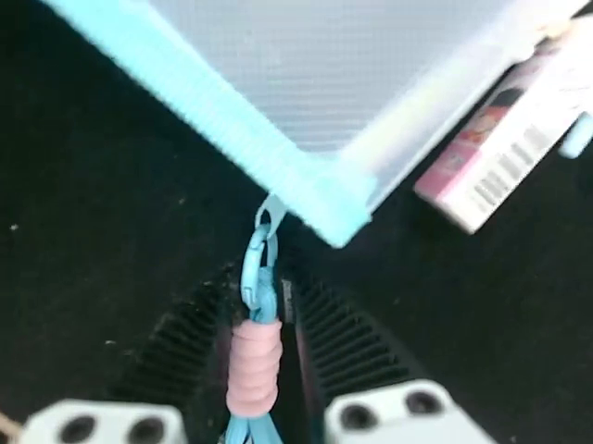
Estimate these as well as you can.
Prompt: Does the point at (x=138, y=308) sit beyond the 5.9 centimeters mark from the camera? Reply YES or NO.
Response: YES

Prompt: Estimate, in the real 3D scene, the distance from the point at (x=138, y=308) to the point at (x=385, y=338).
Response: ~7.2 centimeters

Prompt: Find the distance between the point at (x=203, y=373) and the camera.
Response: ~8.9 centimeters

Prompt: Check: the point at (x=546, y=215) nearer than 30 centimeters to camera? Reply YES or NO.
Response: YES

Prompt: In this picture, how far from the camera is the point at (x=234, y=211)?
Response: ~12.0 centimeters

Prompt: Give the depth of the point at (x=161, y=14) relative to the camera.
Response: ~10.3 centimeters

